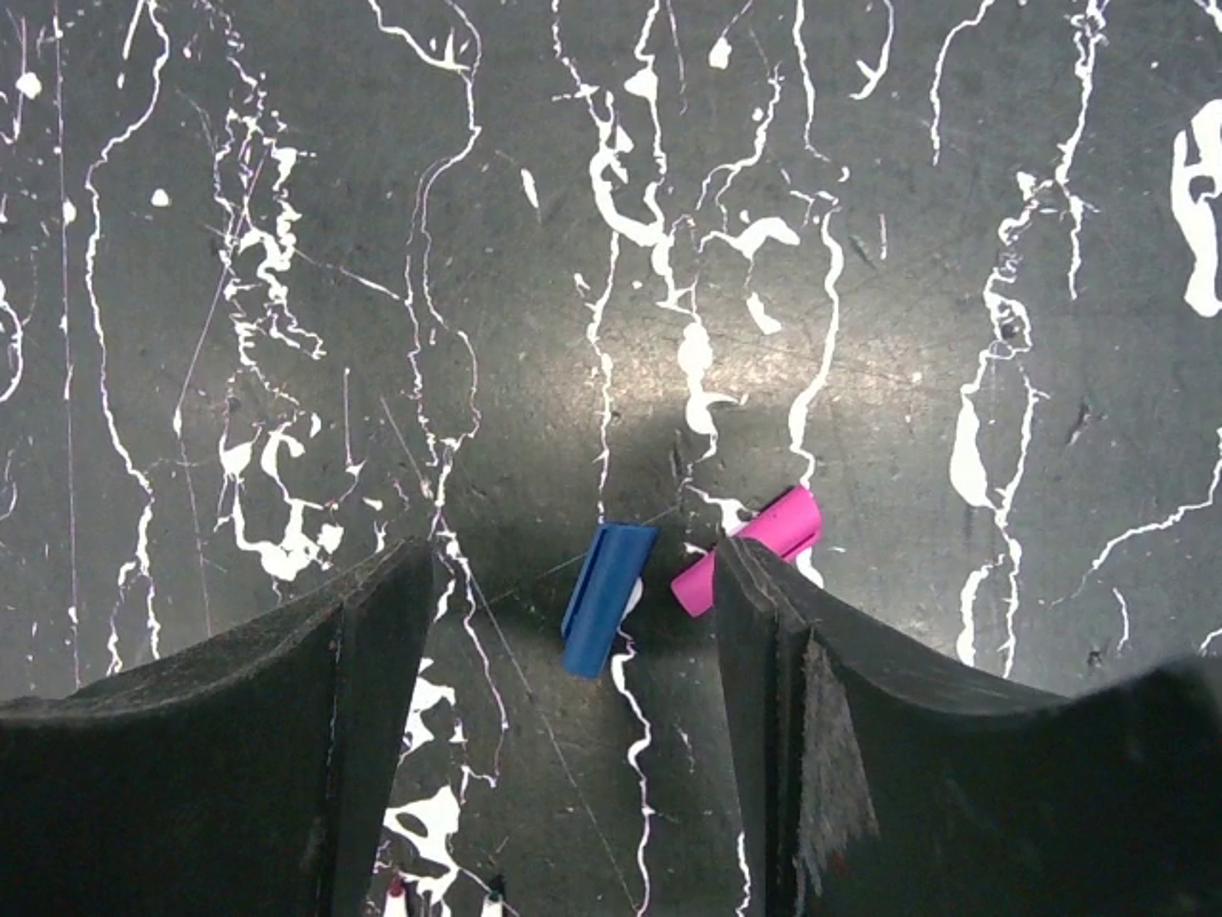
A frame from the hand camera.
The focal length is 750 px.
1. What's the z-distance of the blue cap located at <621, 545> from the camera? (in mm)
189 mm
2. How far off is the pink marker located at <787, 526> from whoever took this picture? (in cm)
18 cm
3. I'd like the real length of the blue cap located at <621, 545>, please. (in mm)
41 mm
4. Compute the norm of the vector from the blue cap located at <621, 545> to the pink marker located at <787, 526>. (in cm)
4 cm
